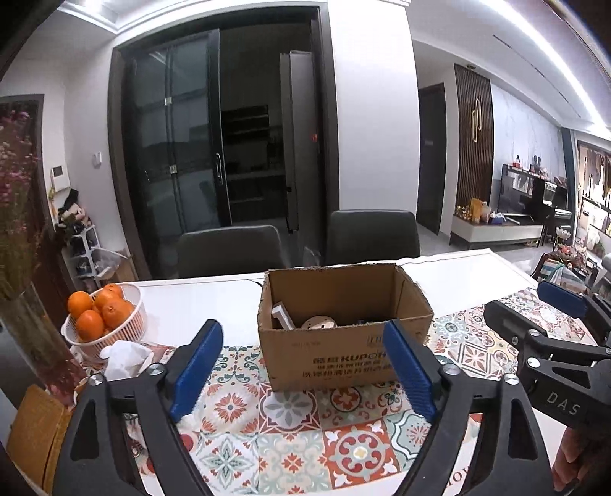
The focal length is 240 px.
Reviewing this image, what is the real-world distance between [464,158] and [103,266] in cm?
365.2

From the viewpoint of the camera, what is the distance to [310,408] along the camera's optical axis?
1.006 feet

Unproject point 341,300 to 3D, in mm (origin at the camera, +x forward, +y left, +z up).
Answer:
(420, -70, -74)

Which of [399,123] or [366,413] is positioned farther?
[399,123]

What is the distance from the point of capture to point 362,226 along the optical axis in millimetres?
866

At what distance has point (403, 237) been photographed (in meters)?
0.863

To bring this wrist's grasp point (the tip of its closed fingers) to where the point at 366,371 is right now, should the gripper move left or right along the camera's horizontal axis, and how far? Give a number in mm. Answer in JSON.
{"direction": "right", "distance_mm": 94}

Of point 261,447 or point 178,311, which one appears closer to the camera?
point 261,447

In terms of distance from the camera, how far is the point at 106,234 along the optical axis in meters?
1.321

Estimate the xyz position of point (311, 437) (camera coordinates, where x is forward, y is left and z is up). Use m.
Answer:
(0.260, -0.012, -0.250)

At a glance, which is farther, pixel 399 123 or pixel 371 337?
pixel 399 123

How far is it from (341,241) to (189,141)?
1.196m

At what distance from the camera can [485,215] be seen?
6.824ft

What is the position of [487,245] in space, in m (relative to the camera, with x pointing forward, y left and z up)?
(2.161, -2.198, 0.167)

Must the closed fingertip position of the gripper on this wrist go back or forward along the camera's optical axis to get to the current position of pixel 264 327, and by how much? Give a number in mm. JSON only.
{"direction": "forward", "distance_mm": 153}

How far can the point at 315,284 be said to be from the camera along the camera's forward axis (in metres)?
0.404

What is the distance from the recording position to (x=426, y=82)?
2218mm

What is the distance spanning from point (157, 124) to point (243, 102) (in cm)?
66.7

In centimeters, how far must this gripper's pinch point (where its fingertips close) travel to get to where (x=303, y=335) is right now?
14.9

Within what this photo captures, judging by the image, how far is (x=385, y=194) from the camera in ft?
4.785

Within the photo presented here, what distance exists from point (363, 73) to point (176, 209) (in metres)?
1.546

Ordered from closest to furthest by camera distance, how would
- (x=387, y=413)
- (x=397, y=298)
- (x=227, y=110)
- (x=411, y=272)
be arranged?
(x=387, y=413)
(x=397, y=298)
(x=411, y=272)
(x=227, y=110)

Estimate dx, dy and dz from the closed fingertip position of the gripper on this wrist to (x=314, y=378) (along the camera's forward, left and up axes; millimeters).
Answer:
(185, -18, -141)

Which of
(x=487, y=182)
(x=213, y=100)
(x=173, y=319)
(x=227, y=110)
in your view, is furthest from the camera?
(x=487, y=182)

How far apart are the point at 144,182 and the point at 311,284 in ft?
5.182

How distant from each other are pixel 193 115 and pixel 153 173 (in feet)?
1.599

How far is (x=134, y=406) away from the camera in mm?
59
